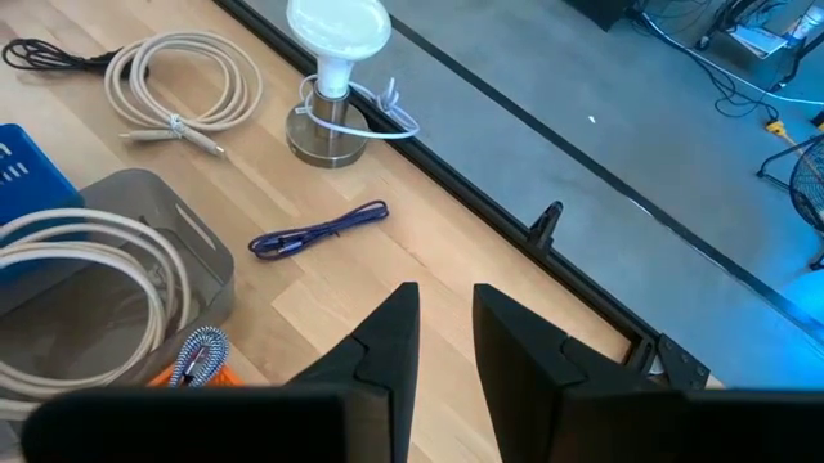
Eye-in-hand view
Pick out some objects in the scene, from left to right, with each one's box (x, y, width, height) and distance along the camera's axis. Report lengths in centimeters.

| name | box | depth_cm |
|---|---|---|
| gray plastic bin | [0, 170, 234, 215] | 35.4 |
| beige coiled cable | [0, 208, 191, 213] | 29.5 |
| black coiled cable | [1, 39, 130, 41] | 47.6 |
| beige coiled cable | [104, 32, 159, 124] | 51.1 |
| dark blue cable | [248, 201, 141, 59] | 42.9 |
| lamp with white bulb | [286, 0, 132, 168] | 47.8 |

